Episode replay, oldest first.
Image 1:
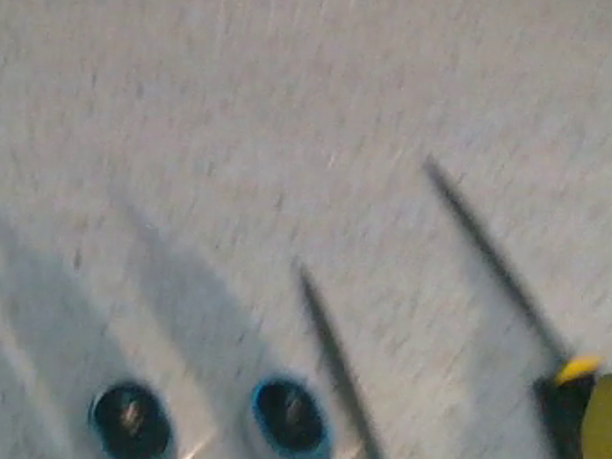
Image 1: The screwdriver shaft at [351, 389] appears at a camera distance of twenty-eight centimetres.
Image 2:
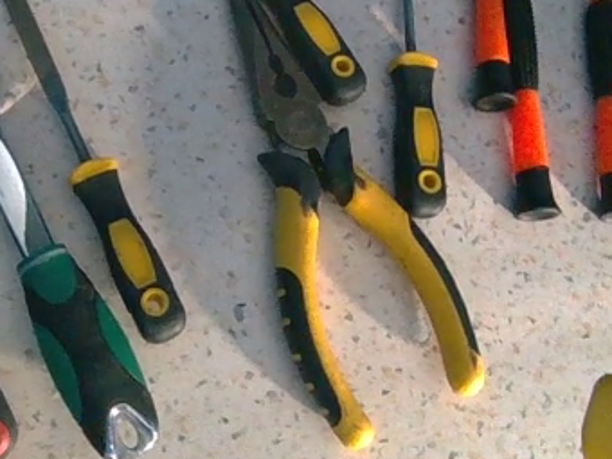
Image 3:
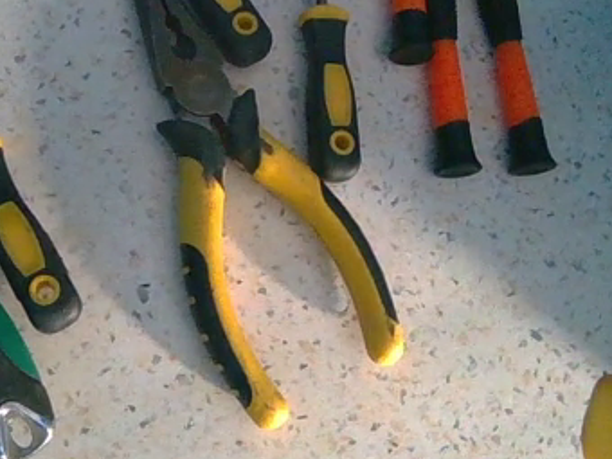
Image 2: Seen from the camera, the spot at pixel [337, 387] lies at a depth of twenty-two centimetres.
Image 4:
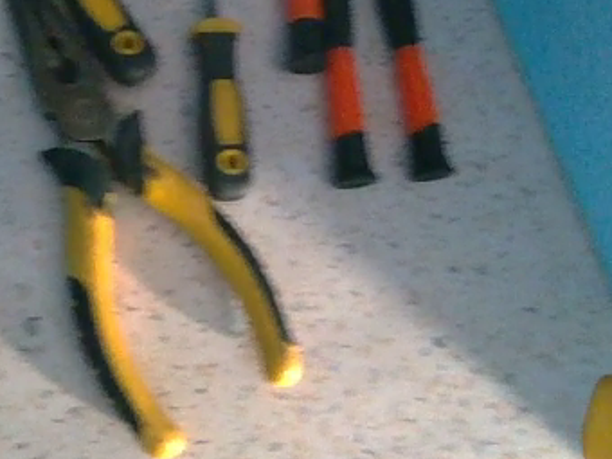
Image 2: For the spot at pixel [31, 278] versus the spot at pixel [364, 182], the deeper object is the spot at pixel [364, 182].
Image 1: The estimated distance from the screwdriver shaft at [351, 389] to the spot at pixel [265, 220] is eight centimetres.
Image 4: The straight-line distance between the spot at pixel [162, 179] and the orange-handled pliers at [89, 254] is three centimetres.
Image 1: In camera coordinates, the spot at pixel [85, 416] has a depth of twenty-six centimetres.
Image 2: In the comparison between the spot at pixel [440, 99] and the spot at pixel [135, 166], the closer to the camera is the spot at pixel [135, 166].
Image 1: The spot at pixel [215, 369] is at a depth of twenty-eight centimetres.
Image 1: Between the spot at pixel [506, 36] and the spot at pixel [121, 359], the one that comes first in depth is the spot at pixel [121, 359].
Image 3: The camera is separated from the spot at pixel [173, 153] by twenty-two centimetres.
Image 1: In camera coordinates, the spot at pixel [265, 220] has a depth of thirty-two centimetres.
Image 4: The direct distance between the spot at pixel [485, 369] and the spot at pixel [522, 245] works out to five centimetres.
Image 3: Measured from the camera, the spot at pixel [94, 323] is twenty-one centimetres away.
